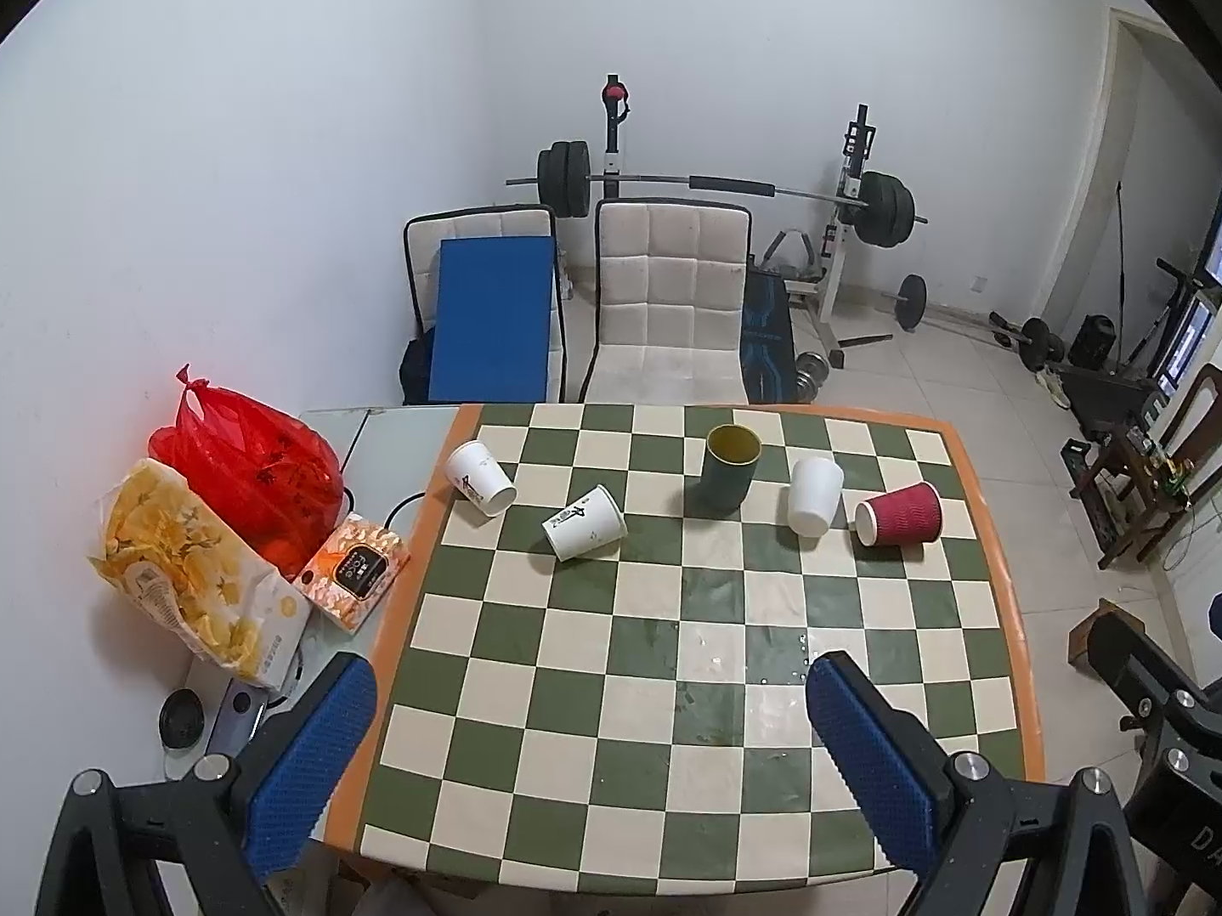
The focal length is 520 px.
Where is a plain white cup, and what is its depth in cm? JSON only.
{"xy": [470, 467], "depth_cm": 67.3}
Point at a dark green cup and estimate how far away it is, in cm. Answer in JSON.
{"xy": [730, 449], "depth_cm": 66.2}
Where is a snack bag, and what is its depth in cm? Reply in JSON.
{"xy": [168, 552], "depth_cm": 41.5}
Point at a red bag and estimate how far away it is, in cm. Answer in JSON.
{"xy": [257, 467], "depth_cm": 56.7}
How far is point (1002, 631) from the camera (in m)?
0.54
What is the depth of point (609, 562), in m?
0.65
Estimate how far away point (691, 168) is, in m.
1.92
